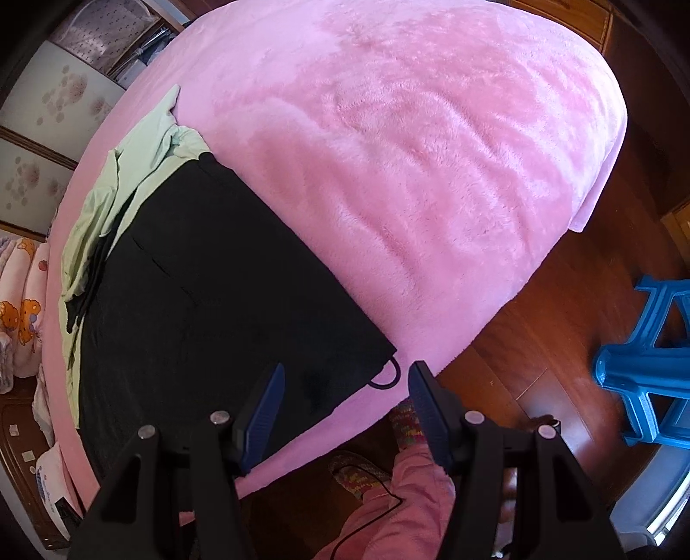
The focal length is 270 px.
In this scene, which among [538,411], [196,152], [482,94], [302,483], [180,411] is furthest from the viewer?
[302,483]

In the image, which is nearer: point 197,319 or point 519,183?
point 519,183

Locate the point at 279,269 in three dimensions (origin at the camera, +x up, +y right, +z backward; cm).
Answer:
(1.4, -3.6, -13.7)

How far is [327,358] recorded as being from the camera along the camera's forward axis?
132 millimetres

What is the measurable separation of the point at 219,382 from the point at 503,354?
578 mm

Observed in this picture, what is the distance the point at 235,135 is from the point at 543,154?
0.224 m

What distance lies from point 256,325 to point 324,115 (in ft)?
0.467

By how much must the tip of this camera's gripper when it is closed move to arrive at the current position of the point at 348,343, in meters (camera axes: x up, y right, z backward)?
(0.013, 0.000, -0.002)

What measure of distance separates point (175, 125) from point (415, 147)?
0.275 m

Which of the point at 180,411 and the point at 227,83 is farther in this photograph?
the point at 227,83

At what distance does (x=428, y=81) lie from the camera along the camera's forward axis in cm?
12.4

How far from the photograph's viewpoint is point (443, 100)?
0.396 feet

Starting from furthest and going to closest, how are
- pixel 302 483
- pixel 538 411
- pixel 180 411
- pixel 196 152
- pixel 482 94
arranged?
pixel 302 483 → pixel 538 411 → pixel 196 152 → pixel 180 411 → pixel 482 94

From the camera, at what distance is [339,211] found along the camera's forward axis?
134 mm

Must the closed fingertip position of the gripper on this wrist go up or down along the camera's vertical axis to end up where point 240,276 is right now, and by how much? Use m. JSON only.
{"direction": "up", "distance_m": 0.047}

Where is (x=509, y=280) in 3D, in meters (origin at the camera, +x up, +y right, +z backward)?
(0.009, 0.097, -0.137)

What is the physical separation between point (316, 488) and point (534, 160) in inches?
30.76

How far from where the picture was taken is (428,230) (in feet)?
0.412

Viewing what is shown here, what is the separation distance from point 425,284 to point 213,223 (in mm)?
133

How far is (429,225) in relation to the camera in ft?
0.411

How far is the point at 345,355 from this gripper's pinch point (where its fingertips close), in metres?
0.007

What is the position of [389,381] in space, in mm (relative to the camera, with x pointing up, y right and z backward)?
(-50, 25, -147)

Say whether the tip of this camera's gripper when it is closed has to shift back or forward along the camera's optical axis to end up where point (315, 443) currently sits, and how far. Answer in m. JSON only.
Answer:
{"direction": "forward", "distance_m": 0.032}

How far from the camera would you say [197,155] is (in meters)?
0.168

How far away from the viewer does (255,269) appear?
5.52 inches

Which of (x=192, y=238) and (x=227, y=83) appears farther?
(x=227, y=83)

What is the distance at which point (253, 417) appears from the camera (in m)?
0.074
